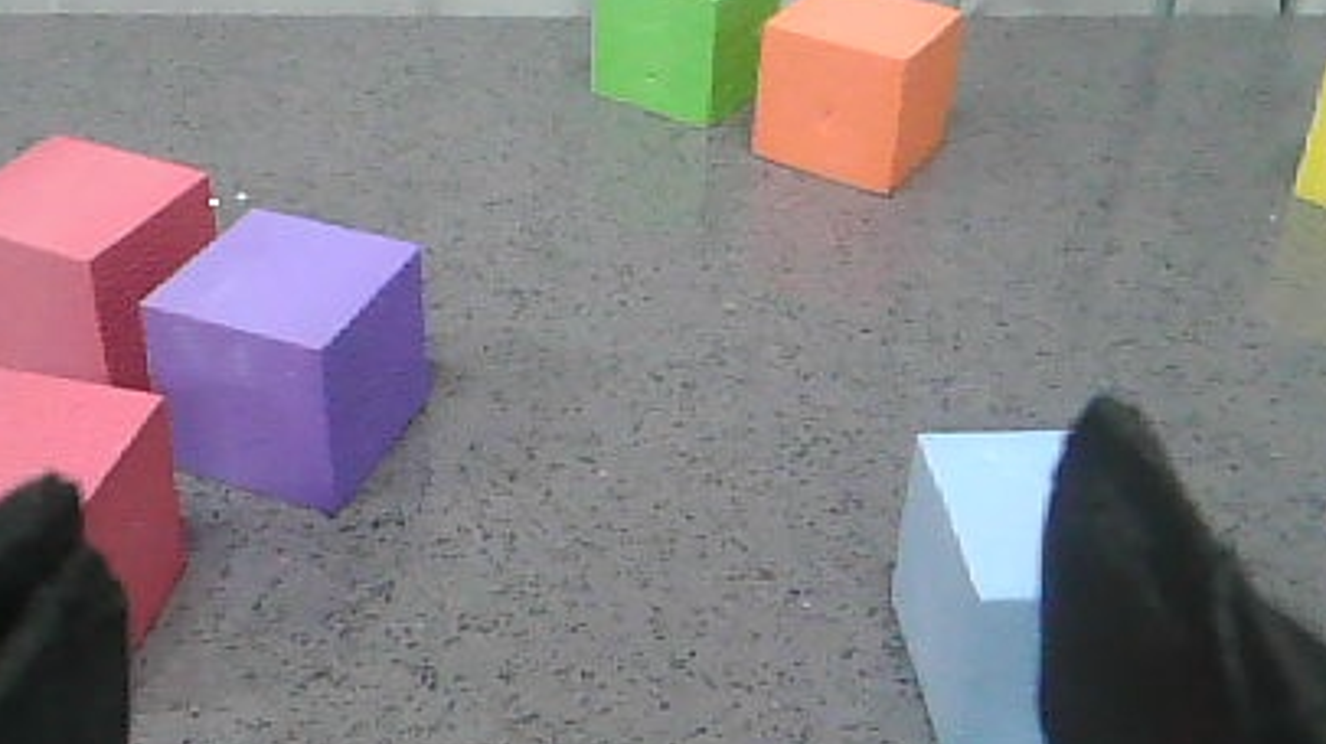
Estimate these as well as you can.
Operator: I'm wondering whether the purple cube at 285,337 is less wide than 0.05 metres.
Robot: No
